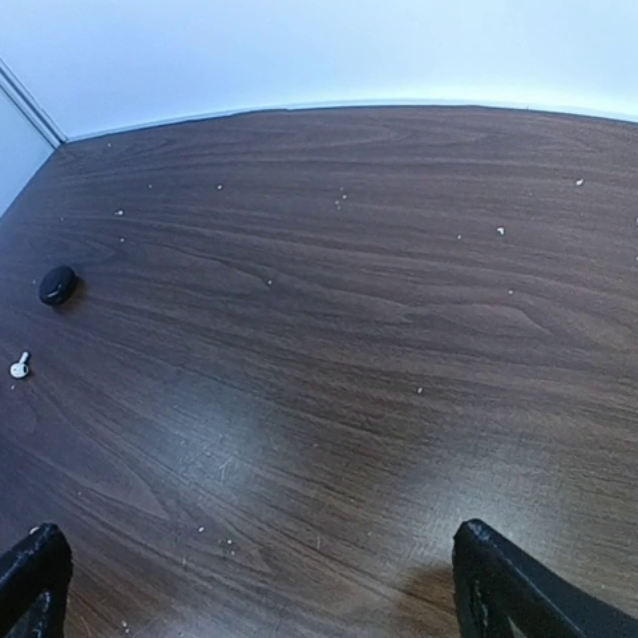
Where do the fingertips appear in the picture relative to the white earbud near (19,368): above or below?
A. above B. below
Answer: B
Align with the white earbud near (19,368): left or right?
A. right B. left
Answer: B
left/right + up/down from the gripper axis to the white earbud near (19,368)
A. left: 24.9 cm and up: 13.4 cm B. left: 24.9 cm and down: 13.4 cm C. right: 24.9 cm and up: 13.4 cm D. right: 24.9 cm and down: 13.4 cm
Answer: B
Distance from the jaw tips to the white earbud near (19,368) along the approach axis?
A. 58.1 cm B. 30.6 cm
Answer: B
